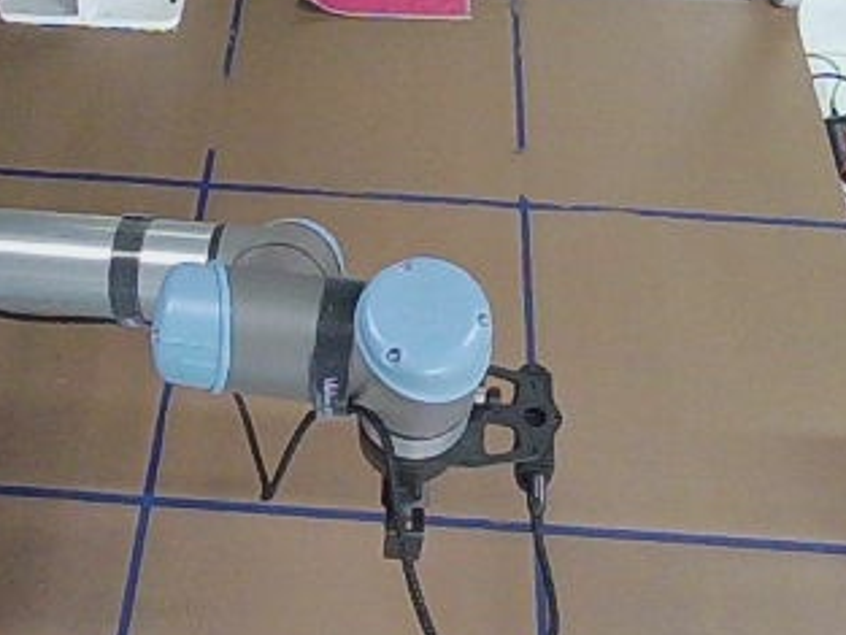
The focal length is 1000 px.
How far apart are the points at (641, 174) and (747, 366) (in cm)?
28.0
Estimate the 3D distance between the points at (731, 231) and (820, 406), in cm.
23.7
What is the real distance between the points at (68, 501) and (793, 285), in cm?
85.1
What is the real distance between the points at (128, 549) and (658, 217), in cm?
72.7
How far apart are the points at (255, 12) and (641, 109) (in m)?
0.555
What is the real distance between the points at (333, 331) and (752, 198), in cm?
86.2
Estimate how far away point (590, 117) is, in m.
1.320
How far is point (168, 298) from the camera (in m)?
0.573
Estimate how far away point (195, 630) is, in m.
0.952
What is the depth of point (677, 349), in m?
1.122
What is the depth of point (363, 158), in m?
1.279
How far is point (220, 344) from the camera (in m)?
0.565
